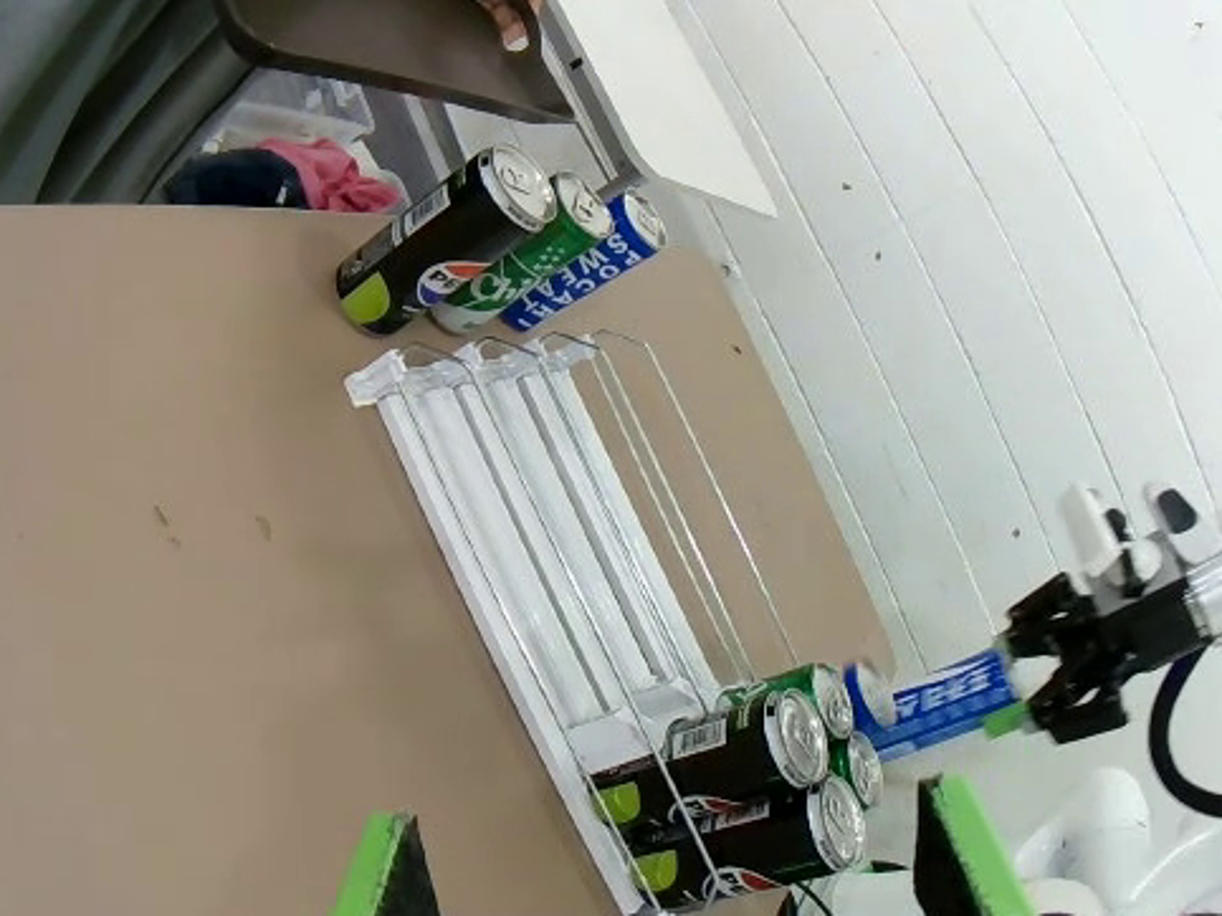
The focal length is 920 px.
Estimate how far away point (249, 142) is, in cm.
158.9
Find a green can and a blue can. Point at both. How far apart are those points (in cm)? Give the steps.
Green can: at (820, 684), depth ≈ 54.6 cm
Blue can: at (636, 236), depth ≈ 60.6 cm
Offset in the image plane ≈ 31.7 cm
Depth offset = 60.6 − 54.6 = 6.0 cm
Distance = √(offset in the image plane² + depth offset²) = √(31.7² + 6.0²) = 32.3 cm
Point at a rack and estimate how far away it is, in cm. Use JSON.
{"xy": [530, 444], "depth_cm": 61.9}
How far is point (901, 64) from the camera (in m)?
1.859
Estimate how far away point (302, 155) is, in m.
1.593
